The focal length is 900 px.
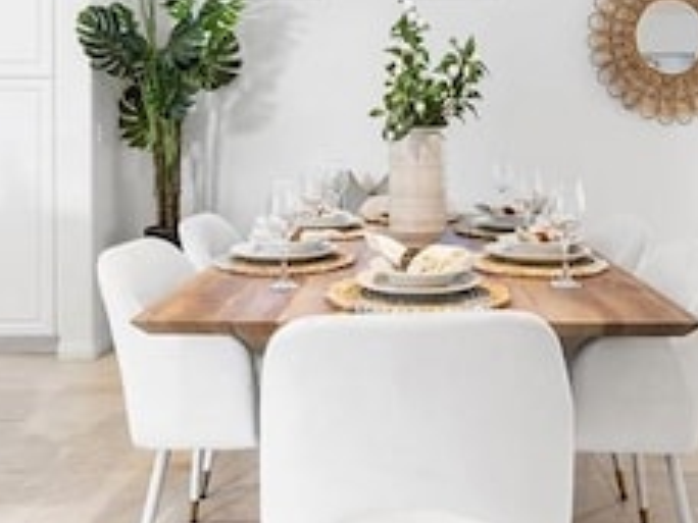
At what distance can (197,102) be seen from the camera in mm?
5184

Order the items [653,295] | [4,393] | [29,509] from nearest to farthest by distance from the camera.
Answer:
[653,295], [29,509], [4,393]

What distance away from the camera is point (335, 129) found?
5.19 metres

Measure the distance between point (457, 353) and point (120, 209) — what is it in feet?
13.8

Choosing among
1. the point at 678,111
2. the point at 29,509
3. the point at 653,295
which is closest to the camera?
the point at 653,295

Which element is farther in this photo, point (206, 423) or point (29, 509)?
point (29, 509)

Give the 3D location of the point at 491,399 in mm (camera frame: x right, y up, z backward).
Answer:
(202, -189, -1275)

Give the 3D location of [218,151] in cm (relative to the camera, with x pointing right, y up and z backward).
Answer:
(-75, 66, -523)

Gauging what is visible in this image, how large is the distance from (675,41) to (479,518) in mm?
4377

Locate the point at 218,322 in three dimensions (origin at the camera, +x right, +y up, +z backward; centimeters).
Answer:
(-23, -10, -166)

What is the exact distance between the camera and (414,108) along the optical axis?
267 centimetres

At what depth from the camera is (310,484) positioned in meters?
1.34

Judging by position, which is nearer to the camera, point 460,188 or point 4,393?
point 4,393

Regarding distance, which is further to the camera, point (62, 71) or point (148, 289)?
point (62, 71)

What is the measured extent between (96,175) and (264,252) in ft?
8.91

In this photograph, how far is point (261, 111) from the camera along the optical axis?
5198mm

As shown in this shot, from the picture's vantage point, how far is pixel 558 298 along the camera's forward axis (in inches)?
73.2

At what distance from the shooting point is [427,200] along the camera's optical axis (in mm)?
2881

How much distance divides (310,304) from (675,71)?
394 centimetres

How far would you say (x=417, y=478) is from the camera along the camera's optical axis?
1.32m

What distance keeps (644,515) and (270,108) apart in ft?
10.9

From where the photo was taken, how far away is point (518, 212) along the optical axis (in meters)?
2.82

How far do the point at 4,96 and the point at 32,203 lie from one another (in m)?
0.55
